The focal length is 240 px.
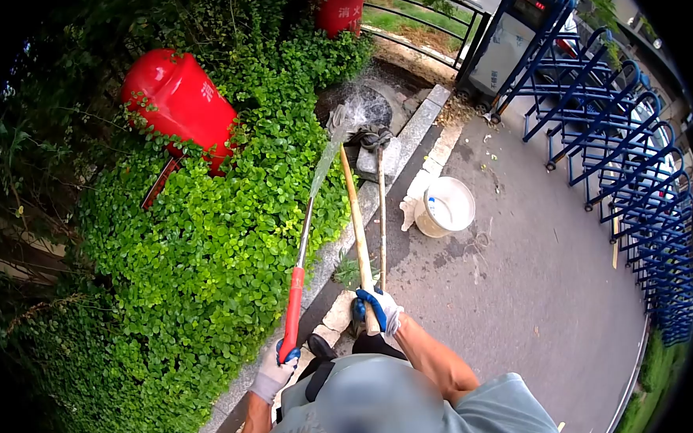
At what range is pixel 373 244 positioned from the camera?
4.574ft

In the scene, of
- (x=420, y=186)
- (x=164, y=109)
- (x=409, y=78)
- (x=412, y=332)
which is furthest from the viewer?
(x=409, y=78)

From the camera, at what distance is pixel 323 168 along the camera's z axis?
2.717ft

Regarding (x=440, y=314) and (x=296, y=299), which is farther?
(x=440, y=314)

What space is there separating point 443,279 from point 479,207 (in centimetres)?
58.4

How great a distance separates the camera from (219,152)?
1136 millimetres

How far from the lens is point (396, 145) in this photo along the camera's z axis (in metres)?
1.359

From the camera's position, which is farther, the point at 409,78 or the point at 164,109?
the point at 409,78

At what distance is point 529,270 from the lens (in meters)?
1.330

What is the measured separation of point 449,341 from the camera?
120.3 centimetres

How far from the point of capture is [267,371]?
39.7cm

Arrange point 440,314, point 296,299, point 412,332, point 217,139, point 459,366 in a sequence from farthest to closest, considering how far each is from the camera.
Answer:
point 440,314, point 217,139, point 296,299, point 412,332, point 459,366

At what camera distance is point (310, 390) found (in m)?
0.392

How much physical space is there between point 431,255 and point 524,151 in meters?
1.350

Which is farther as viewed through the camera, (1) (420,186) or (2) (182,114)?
(1) (420,186)

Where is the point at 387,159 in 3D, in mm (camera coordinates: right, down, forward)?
(228, -318, 1323)

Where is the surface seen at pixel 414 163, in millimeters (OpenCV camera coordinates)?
(456, -354, 1549)

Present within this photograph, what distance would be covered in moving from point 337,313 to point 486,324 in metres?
0.938

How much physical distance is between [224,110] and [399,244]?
1.242 meters

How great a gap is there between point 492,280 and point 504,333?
15.00 inches

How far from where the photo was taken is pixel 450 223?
1.426 meters

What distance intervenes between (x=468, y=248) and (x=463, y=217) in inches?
9.03

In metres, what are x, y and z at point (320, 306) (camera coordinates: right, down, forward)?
(-0.143, 0.498, 1.266)
